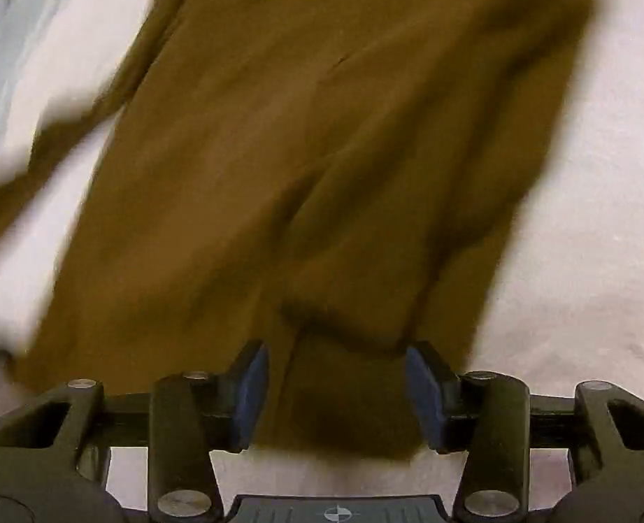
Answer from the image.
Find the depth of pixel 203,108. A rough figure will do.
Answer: Around 12 inches.
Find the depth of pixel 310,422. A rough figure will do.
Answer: Around 7 inches.
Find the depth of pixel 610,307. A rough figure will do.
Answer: Around 6 inches.
